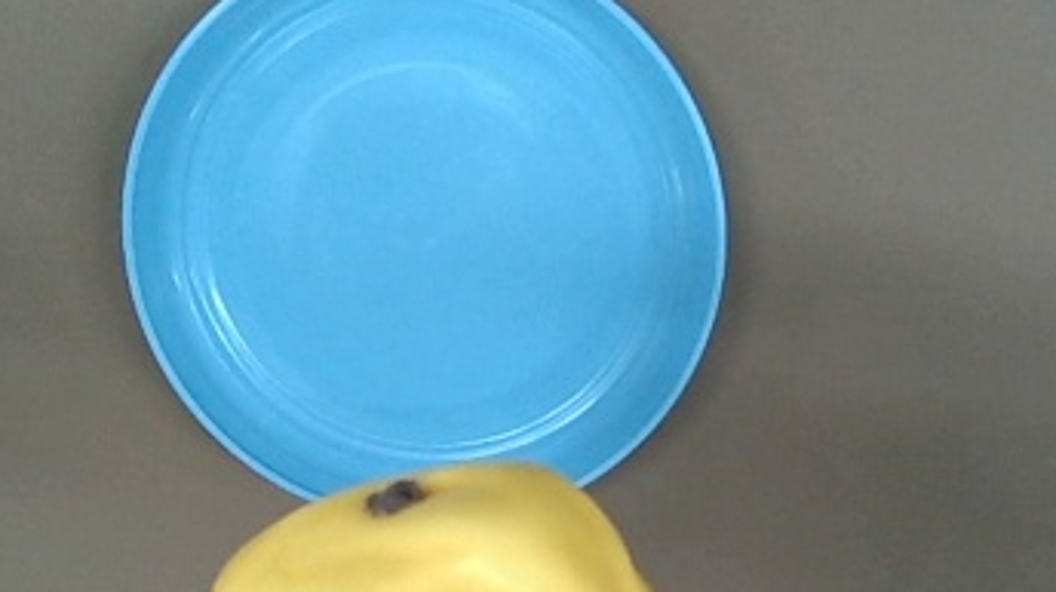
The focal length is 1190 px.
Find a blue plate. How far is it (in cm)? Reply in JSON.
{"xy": [428, 194], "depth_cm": 40.4}
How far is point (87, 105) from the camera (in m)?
0.40
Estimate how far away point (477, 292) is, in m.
0.42
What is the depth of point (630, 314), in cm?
41.6
